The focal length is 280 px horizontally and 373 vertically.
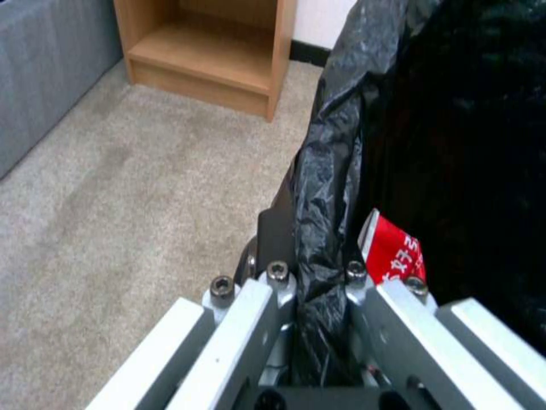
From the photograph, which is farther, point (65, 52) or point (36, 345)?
point (65, 52)

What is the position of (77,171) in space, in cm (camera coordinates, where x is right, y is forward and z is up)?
(-38.5, 54.4, 5.0)

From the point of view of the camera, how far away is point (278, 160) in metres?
0.633

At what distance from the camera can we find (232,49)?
76.1cm

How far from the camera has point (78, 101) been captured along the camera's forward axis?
0.662m

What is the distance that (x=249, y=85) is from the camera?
673mm

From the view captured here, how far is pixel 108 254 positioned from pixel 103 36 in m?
0.491

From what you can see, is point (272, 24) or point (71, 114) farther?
point (272, 24)

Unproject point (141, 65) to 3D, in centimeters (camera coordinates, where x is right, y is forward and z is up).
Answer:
(-33.6, 71.1, 27.0)

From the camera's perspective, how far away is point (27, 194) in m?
0.498

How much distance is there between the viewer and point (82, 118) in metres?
0.632

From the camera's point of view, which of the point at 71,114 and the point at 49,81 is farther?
the point at 71,114

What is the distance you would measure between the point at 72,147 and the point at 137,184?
17.1cm

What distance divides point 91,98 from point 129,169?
9.53 inches

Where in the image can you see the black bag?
(330, 188)

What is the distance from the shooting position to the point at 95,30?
2.222 feet

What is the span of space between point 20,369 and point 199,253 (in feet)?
0.816

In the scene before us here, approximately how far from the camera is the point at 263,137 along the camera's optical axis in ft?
2.201
